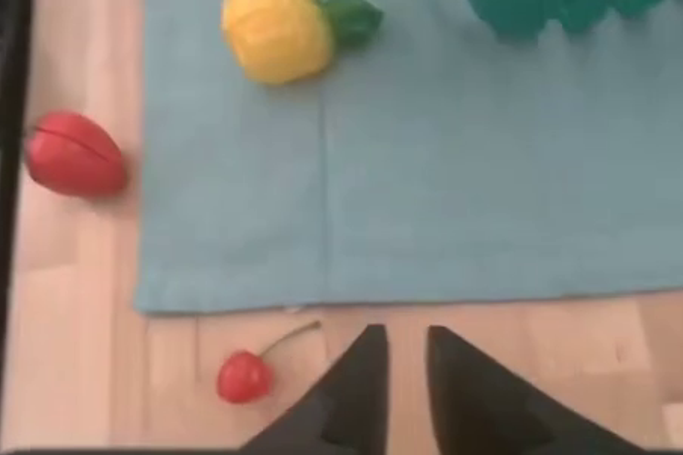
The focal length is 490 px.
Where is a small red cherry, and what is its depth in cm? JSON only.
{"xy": [245, 372], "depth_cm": 22.5}
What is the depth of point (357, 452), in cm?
5.9
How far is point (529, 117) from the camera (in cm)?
24.0
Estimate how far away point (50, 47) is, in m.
0.325
